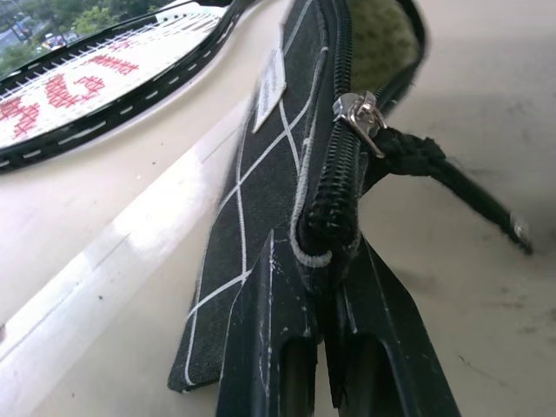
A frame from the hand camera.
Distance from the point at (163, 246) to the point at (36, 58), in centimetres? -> Roughly 39.3 centimetres
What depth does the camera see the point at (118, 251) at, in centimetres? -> Roughly 19.6 centimetres
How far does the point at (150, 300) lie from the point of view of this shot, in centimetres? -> Roughly 16.7 centimetres
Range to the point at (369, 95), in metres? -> Roughly 0.077 metres
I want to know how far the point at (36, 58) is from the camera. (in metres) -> Roughly 0.421 metres
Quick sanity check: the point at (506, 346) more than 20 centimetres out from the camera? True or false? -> False
